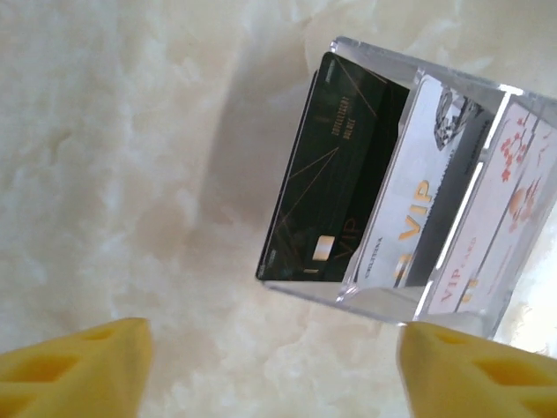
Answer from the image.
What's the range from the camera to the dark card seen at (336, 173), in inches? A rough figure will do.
6 in from the camera.

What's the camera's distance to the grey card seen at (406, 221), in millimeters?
I'd estimate 147 mm.

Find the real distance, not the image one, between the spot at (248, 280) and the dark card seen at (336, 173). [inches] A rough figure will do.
I'd say 4 in.

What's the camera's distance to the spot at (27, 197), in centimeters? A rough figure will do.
About 24 cm from the camera.

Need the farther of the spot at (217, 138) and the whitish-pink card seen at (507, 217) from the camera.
the spot at (217, 138)

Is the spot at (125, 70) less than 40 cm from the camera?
Yes.

